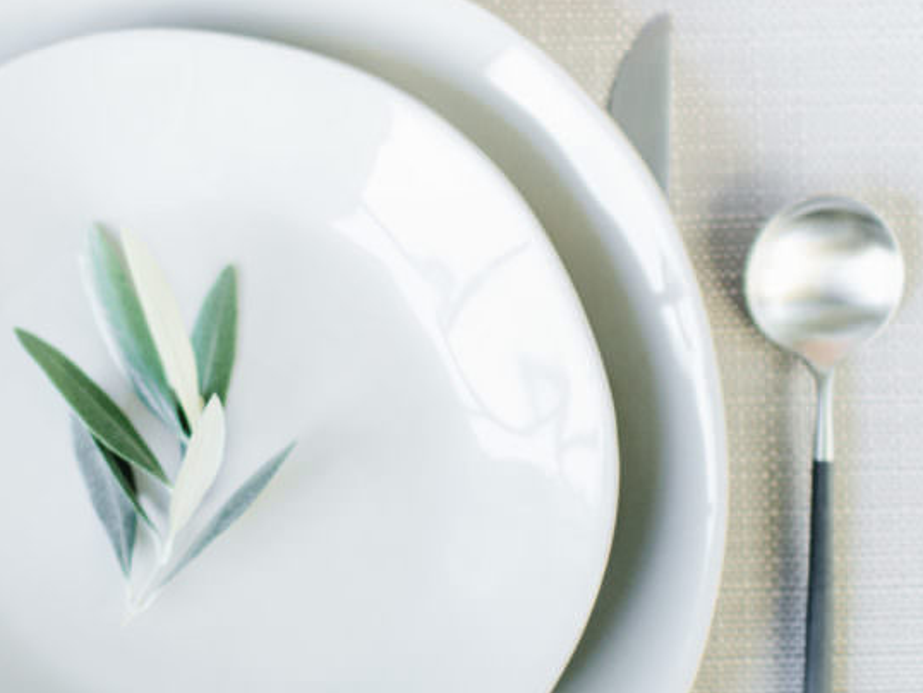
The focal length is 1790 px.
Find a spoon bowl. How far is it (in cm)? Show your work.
Location: (824, 278)
Edge pixels: (791, 350), (858, 201)
Span in the image = sqrt((858 - 791)^2 + (350 - 201)^2) = 163 px
Actual span ≈ 4.1 cm
Depth = focal length * actual span / span in the image = 1790 * 4.1 / 163 = 45.0 cm
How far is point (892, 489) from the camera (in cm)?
45.1
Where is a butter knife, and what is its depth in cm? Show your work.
Location: (647, 95)
Edge pixels: (651, 19), (661, 189)
Span in the image = sqrt((661 - 651)^2 + (189 - 19)^2) = 170 px
Actual span ≈ 4.3 cm
Depth = focal length * actual span / span in the image = 1790 * 4.3 / 170 = 45.3 cm
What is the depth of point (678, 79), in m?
0.458
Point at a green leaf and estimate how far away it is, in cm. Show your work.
Location: (127, 325)
Edge pixels: (90, 227), (170, 427)
Span in the image = sqrt((170 - 90)^2 + (427 - 227)^2) = 215 px
Actual span ≈ 5.2 cm
Depth = focal length * actual span / span in the image = 1790 * 5.2 / 215 = 43.3 cm
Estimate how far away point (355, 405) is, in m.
0.433
